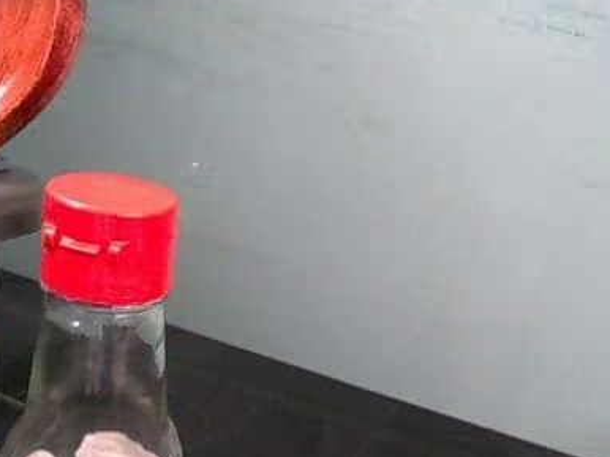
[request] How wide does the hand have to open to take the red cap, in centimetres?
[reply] 2.8
